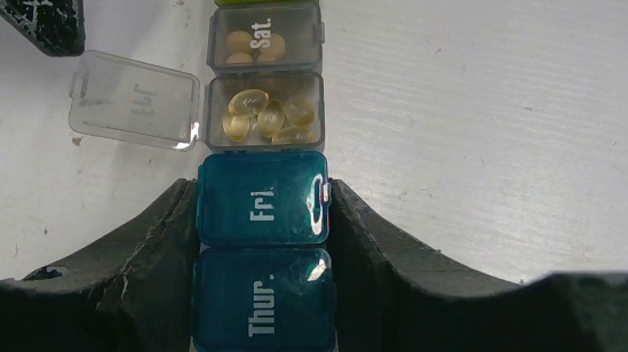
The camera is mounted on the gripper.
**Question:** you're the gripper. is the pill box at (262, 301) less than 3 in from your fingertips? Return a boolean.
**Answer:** true

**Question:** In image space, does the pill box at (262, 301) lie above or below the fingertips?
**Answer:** below

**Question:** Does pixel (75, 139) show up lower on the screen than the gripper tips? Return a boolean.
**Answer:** false

